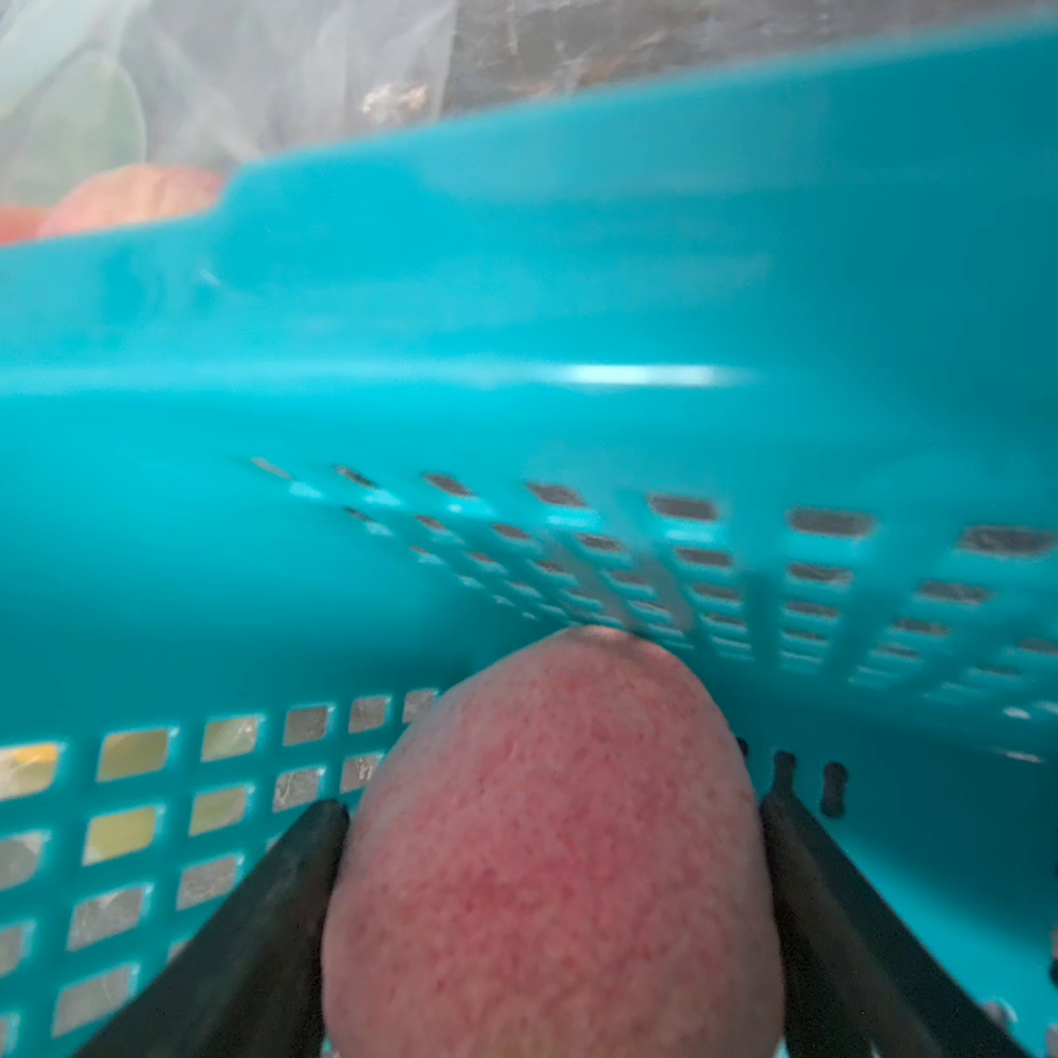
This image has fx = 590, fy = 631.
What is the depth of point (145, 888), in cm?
9.1
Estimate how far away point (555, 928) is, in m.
0.067
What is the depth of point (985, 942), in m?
0.103
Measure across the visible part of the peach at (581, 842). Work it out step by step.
Real size ≈ 5.8 cm
Edges: (346, 842), (762, 842)
Apparent size = 762 − 346 = 416 px
